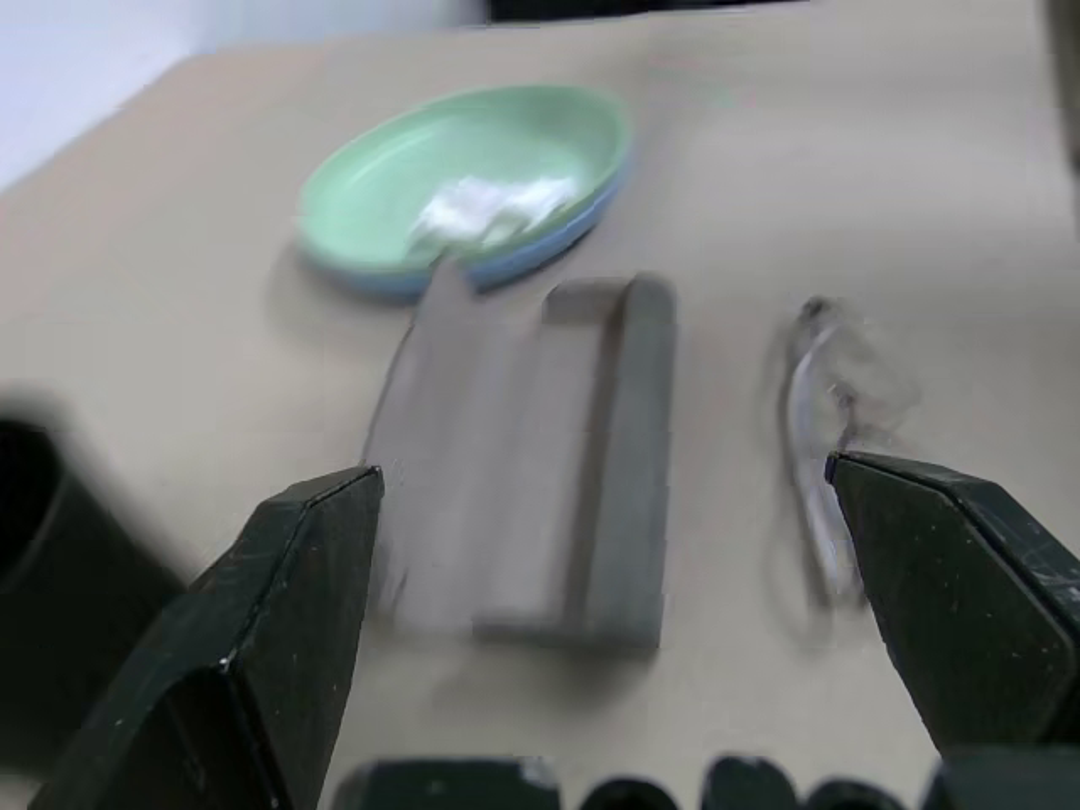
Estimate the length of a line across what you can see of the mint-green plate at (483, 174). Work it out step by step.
Physical size ≈ 18.6 cm
Edges: (301, 207), (626, 150)
Size in pixels = √((626 − 301)² + (207 − 150)²) = 330 px
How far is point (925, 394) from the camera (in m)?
0.240
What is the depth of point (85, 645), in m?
0.144
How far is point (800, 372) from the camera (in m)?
0.255
